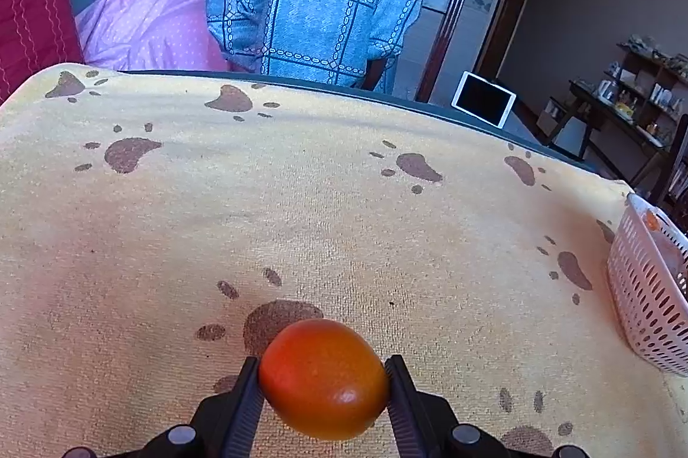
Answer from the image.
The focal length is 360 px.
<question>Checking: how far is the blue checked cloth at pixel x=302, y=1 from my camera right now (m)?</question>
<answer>0.444m</answer>
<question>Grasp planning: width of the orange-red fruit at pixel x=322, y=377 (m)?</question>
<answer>0.039m</answer>
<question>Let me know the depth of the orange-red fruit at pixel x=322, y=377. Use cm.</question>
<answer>9.8cm</answer>
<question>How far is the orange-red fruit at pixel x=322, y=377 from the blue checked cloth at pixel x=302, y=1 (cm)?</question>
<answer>56.6cm</answer>
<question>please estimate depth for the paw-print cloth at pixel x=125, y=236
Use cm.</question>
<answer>17.8cm</answer>
